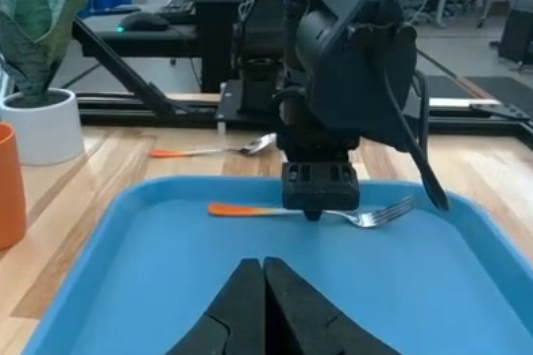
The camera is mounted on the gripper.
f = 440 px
Prompt: If a person nudged the smooth blue plastic tray at 428,277 into line with the gripper, toward which side of the image would they nudge it?
Response: left

Prompt: Up or down in the image: which way must the fork at 367,220 move to reach the smooth blue plastic tray at 428,277?
Response: down

Prompt: gripper needs to avoid the fork at 367,220 — move left or right?
Response: left

